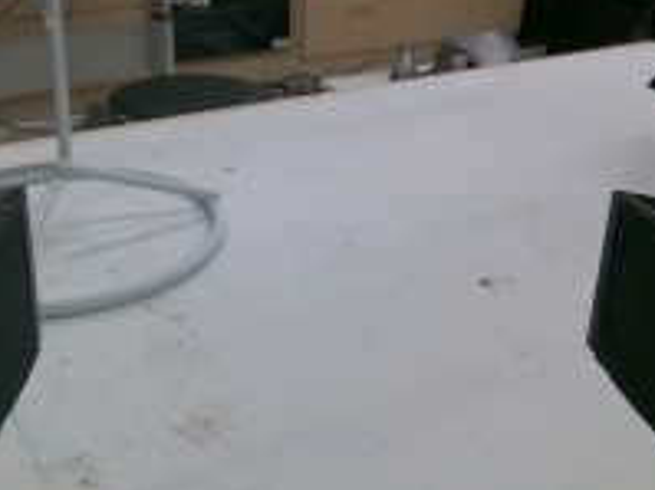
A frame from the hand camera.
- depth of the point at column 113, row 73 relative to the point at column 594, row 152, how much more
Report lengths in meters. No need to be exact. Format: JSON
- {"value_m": 1.57}
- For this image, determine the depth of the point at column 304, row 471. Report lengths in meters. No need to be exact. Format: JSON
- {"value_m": 0.19}
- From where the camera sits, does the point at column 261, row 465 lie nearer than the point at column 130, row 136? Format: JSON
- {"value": true}
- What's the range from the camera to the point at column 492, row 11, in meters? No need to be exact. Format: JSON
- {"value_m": 2.84}
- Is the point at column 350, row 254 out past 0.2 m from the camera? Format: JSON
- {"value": true}
